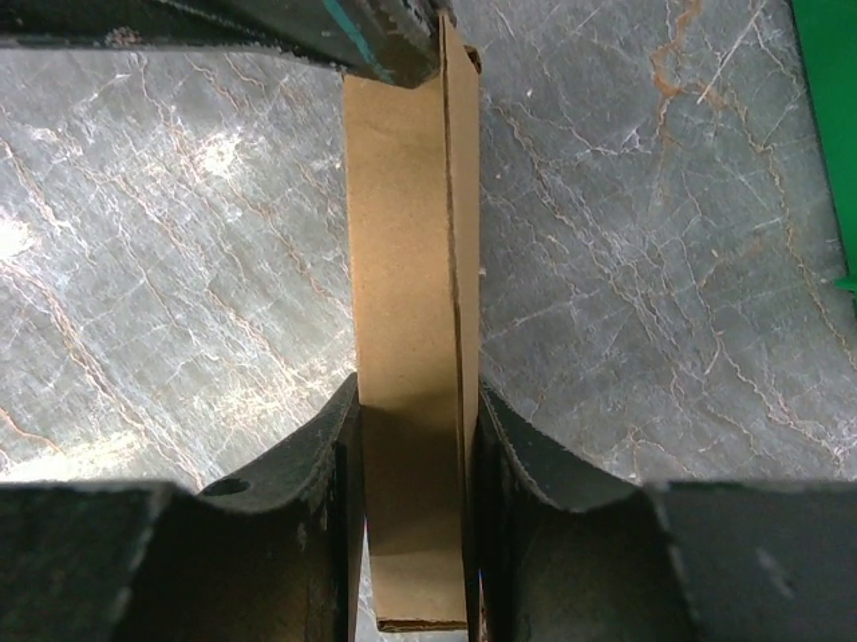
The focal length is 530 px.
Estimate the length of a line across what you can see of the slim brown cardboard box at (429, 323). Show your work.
Actual span ≈ 2.9 cm
Edge pixels: (354, 325), (478, 322)
Span in pixels = √((478 - 354)² + (325 - 322)²) = 124 px
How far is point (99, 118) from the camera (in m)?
0.184
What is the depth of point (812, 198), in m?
0.181
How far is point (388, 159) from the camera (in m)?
0.106
